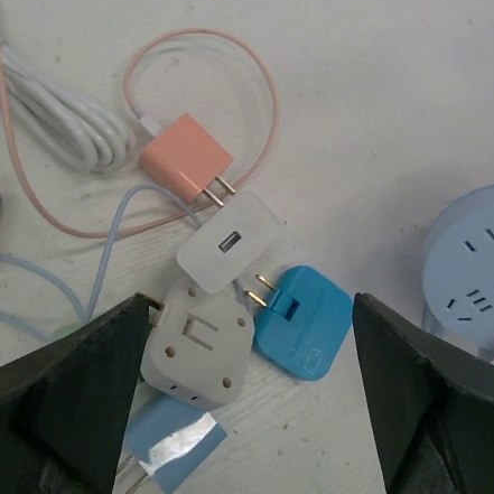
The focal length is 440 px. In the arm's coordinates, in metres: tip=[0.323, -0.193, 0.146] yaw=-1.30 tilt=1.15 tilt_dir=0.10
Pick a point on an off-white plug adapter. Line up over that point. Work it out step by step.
Off-white plug adapter: pixel (196, 343)
Going straight down, the gripper lands at: (194, 320)
Gap right in the picture ≈ 0.001 m
Gap up in the picture ≈ -0.012 m
Picture right, in the arm's axes = (cos(yaw), sin(yaw)) = (cos(-1.30), sin(-1.30)) = (0.267, -0.964)
Picture up, in the arm's axes = (-sin(yaw), cos(yaw)) = (0.964, 0.267)
Move = gap right * picture right + gap up * picture up = 0.001 * (0.267, -0.964) + (-0.012) * (0.964, 0.267) = (-0.011, -0.004) m
New position = tip + move = (0.323, -0.193) + (-0.011, -0.004) = (0.312, -0.197) m
Length of the move = sqrt((-0.011)^2 + (-0.004)^2) = 0.012 m
Lined up before the move (within 0.02 m)? 0.012 < 0.02, so yes
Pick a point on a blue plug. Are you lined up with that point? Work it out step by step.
Blue plug: pixel (300, 320)
Going straight down, the gripper lands at: (194, 320)
Gap right in the picture ≈ 0.071 m
Gap up in the picture ≈ 0.003 m
Picture right, in the arm's axes = (cos(yaw), sin(yaw)) = (cos(-1.30), sin(-1.30)) = (0.267, -0.964)
Picture up, in the arm's axes = (-sin(yaw), cos(yaw)) = (0.964, 0.267)
Move = gap right * picture right + gap up * picture up = 0.071 * (0.267, -0.964) + 0.003 * (0.964, 0.267) = (0.022, -0.068) m
New position = tip + move = (0.323, -0.193) + (0.022, -0.068) = (0.345, -0.261) m
Length of the move = sqrt(0.022^2 + (-0.068)^2) = 0.071 m
Lined up (within 0.02 m)? 0.071 >= 0.02, so no
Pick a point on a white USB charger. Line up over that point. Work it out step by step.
White USB charger: pixel (230, 245)
Going straight down, the gripper lands at: (194, 320)
Gap right in the picture ≈ 0.011 m
Gap up in the picture ≈ 0.036 m
Picture right, in the arm's axes = (cos(yaw), sin(yaw)) = (cos(-1.30), sin(-1.30)) = (0.267, -0.964)
Picture up, in the arm's axes = (-sin(yaw), cos(yaw)) = (0.964, 0.267)
Move = gap right * picture right + gap up * picture up = 0.011 * (0.267, -0.964) + 0.036 * (0.964, 0.267) = (0.038, -0.001) m
New position = tip + move = (0.323, -0.193) + (0.038, -0.001) = (0.361, -0.194) m
Length of the move = sqrt(0.038^2 + (-0.001)^2) = 0.038 m
Lined up before the move (within 0.02 m)? 0.038 >= 0.02, so no
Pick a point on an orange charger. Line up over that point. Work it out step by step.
Orange charger: pixel (186, 158)
Going straight down, the gripper lands at: (194, 320)
Gap right in the picture ≈ -0.010 m
Gap up in the picture ≈ 0.095 m
Picture right, in the arm's axes = (cos(yaw), sin(yaw)) = (cos(-1.30), sin(-1.30)) = (0.267, -0.964)
Picture up, in the arm's axes = (-sin(yaw), cos(yaw)) = (0.964, 0.267)
Move = gap right * picture right + gap up * picture up = -0.010 * (0.267, -0.964) + 0.095 * (0.964, 0.267) = (0.089, 0.035) m
New position = tip + move = (0.323, -0.193) + (0.089, 0.035) = (0.412, -0.158) m
Length of the move = sqrt(0.089^2 + 0.035^2) = 0.096 m
Lined up before the move (within 0.02 m)? 0.096 >= 0.02, so no
